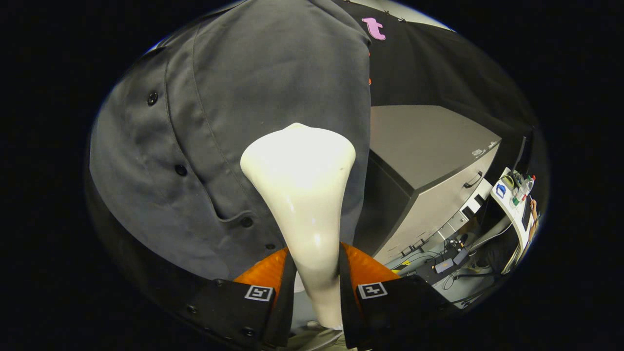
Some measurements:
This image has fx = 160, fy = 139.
Which is more close to camera, the grey cabinet @ [429, 161] or pixel [262, 82]? Tell me briefly. Pixel [262, 82].
Tell which is farther away: the garment steamer @ [302, 195] or pixel [219, 161]. Answer in a sentence. It would be pixel [219, 161].
Pixel [189, 232] nearer to the lens than the button placket @ [181, 170]? (Y/N) N
Check the photo: how much farther is pixel [438, 130] than pixel [349, 115]? Answer in a sentence. Pixel [438, 130] sits 4.3 in further back.
Please determine how far apart pixel [219, 161] and the garment steamer @ [302, 195] are. Tell me briefly. Approximately 3.9 in.
Guess how far the grey shirt @ [234, 122] is from the lens. Tell me briefly. Somewhere near 5.1 in.
Which is further off, pixel [341, 125] or pixel [263, 119]? Answer in a sentence. I'd go with pixel [341, 125].
